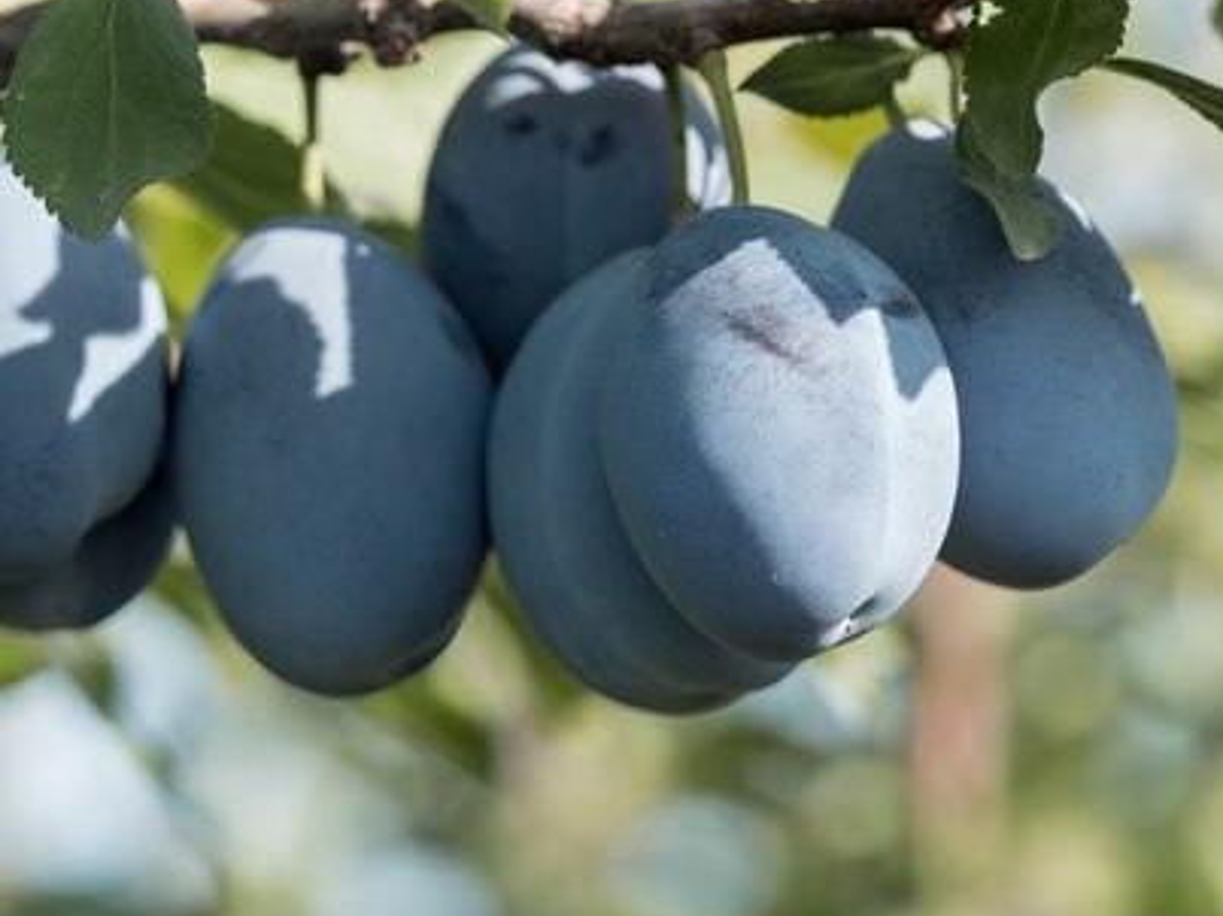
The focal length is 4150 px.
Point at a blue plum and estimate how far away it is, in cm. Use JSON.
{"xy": [329, 456], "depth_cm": 42.9}
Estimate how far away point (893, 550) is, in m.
0.390
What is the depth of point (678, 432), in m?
0.385
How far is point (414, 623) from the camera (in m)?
0.435
